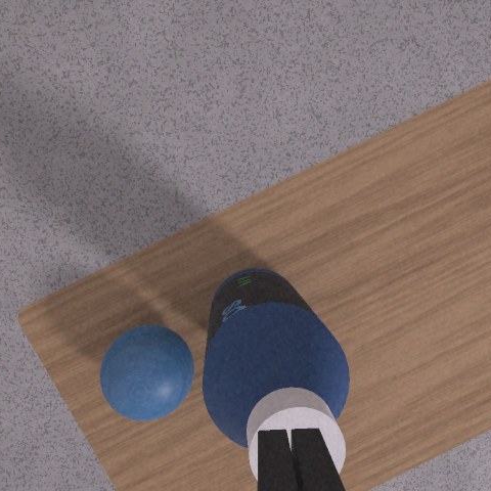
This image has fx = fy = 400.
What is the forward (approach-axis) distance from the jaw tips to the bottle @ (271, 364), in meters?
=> 0.052 meters.
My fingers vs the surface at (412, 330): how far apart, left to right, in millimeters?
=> 113 millimeters right.
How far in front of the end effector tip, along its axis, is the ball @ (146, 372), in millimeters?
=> 125 millimeters.
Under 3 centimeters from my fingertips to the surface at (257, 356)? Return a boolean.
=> False
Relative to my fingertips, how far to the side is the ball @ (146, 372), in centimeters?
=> 6.3 centimeters left.
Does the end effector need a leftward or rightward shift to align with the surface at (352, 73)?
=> Right.
